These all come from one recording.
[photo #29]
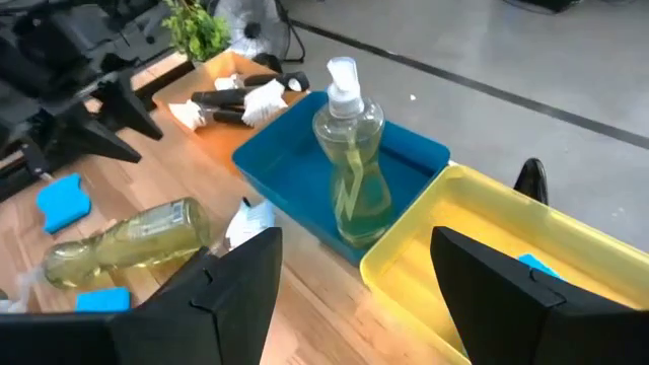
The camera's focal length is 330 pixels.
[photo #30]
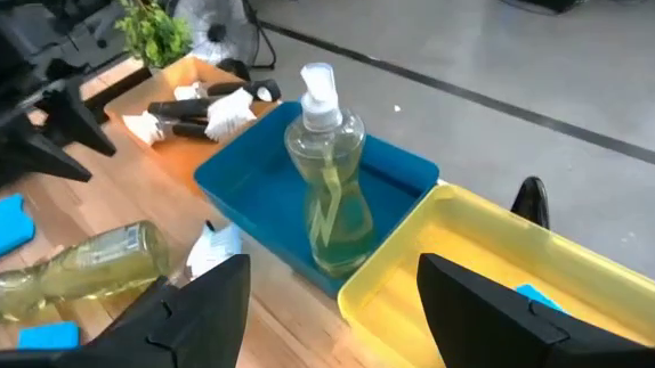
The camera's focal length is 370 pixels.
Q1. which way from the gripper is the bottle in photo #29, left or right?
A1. left

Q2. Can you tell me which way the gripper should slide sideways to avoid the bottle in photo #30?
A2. right

